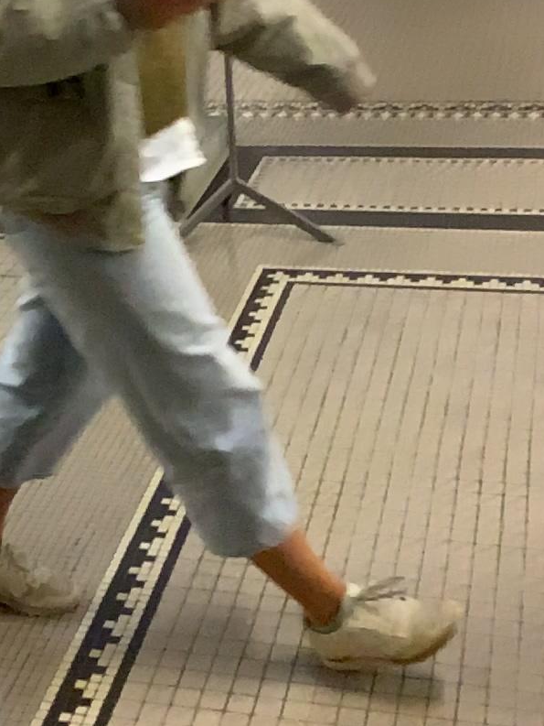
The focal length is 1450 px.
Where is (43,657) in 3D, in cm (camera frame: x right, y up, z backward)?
(-39, -50, -248)

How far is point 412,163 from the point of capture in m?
4.56

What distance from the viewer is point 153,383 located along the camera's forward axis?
85.8 inches

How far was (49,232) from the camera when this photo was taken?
201 centimetres

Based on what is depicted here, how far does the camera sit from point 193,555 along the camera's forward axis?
2.72 metres

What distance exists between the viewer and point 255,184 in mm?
4478

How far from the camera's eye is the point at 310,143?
476 centimetres

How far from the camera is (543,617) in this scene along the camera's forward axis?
2.54 meters

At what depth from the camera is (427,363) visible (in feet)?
11.1

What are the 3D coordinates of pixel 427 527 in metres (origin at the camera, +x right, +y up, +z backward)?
(0.29, -0.30, -2.79)

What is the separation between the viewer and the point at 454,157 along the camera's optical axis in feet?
15.1

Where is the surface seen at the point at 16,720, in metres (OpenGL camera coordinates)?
(-0.41, -0.56, -2.34)
